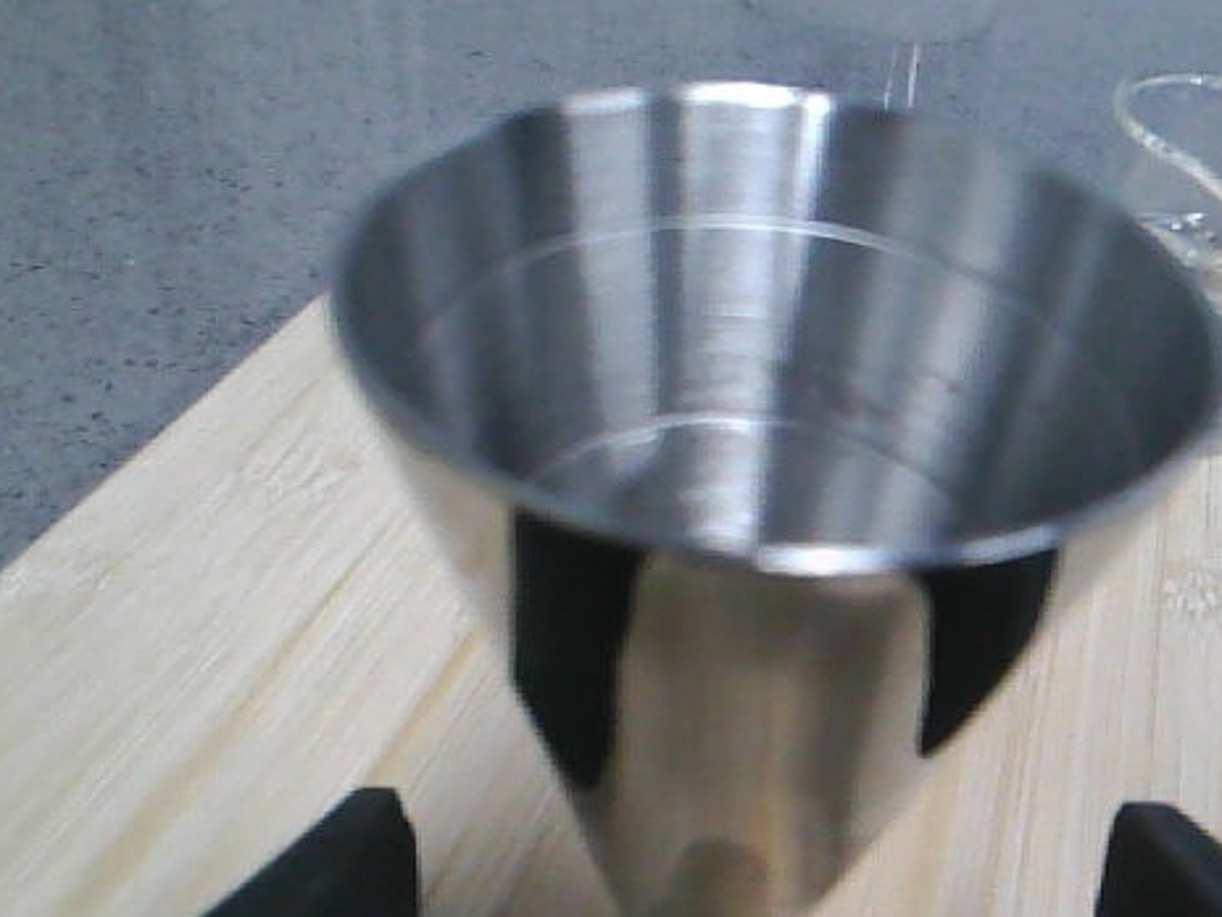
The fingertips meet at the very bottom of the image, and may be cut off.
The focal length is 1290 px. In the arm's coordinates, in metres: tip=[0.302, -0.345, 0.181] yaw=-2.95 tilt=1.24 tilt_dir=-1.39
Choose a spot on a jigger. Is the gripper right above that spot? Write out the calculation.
Jigger: pixel (762, 383)
Where the gripper would land: (763, 885)
Gap right in the picture ≈ -0.003 m
Gap up in the picture ≈ 0.010 m
Picture right, in the arm's axes = (cos(yaw), sin(yaw)) = (cos(-2.95), sin(-2.95)) = (-0.982, -0.190)
Picture up, in the arm's axes = (-sin(yaw), cos(yaw)) = (0.190, -0.982)
Move = gap right × picture right + gap up × picture up = -0.003 × (-0.982, -0.190) + 0.010 × (0.190, -0.982) = (0.005, -0.009) m
New position = tip + move = (0.302, -0.345) + (0.005, -0.009) = (0.307, -0.354) m
Distance to move = √(0.005² + (-0.009)²) = 0.010 m
Lined up (within 0.02 m)? 0.010 < 0.02, so yes
